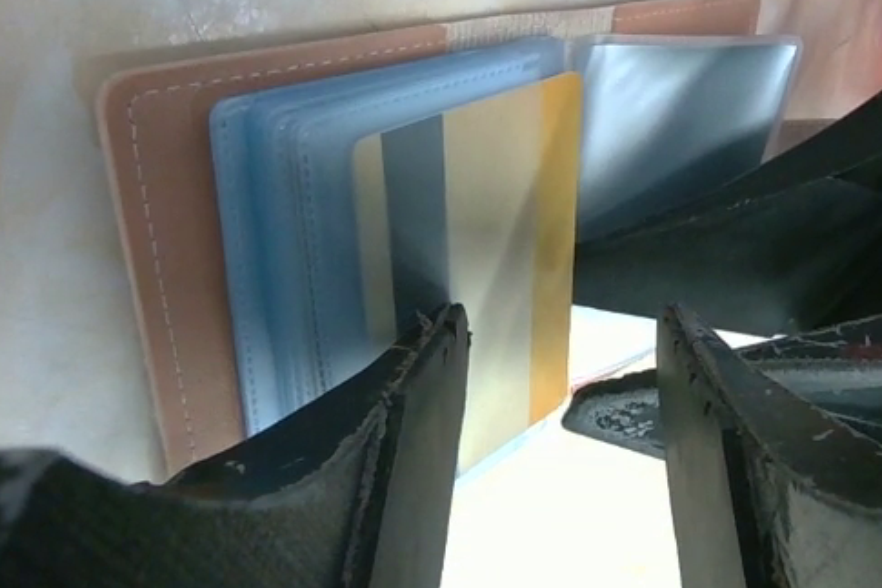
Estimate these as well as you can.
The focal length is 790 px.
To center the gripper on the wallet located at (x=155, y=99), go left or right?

Left, as far as I can tell.

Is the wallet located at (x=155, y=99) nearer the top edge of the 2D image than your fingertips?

Yes.

